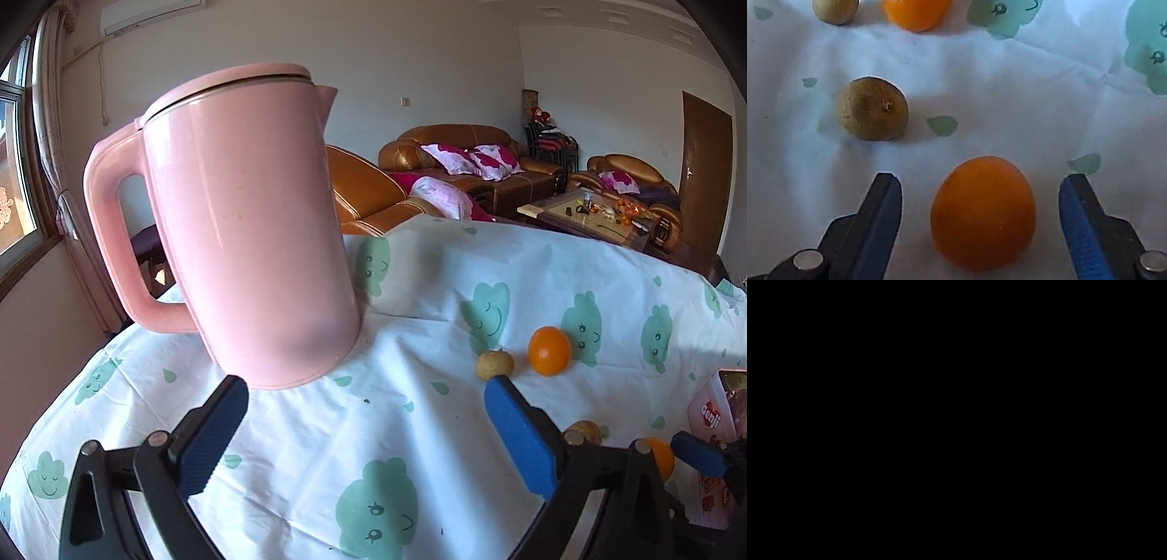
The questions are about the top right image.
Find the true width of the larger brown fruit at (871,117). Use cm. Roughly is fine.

3

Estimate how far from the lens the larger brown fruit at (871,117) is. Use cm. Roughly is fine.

15

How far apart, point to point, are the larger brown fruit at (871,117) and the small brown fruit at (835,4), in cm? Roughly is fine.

9

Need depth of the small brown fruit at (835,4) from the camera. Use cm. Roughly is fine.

21

